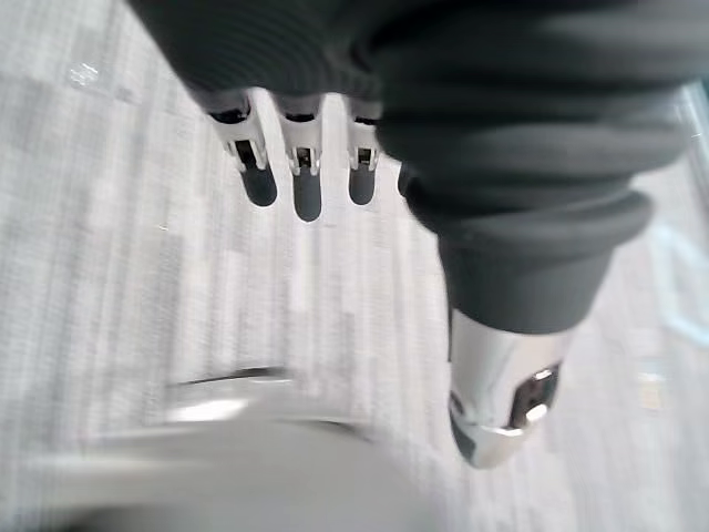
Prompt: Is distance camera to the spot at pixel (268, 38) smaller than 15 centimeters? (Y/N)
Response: Y.

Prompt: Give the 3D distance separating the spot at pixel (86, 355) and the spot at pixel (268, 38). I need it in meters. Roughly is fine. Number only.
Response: 0.56

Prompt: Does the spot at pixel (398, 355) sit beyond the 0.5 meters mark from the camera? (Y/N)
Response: Y.

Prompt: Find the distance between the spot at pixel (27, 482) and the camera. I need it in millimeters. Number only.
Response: 397

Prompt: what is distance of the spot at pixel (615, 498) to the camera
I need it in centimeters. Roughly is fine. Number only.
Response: 88

